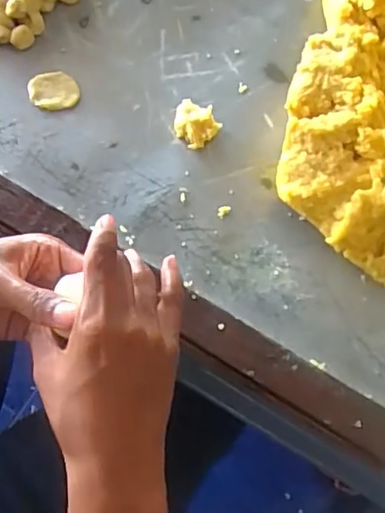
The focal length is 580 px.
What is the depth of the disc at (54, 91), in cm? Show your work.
Edge pixels: (27, 91), (81, 92)
Actual size ≈ 5.1 cm
Size in pixels = √((81 - 27)² + (92 - 91)²) = 54 px
Depth = focal length × actual size / size in pixels = 580 × 5.1 / 54 = 54.8 cm
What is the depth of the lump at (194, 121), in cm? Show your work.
Edge pixels: (189, 98), (189, 148)
Actual size ≈ 4.6 cm
Size in pixels = 148 - 98 = 50 px
Depth = focal length × actual size / size in pixels = 580 × 4.6 / 50 = 53.4 cm
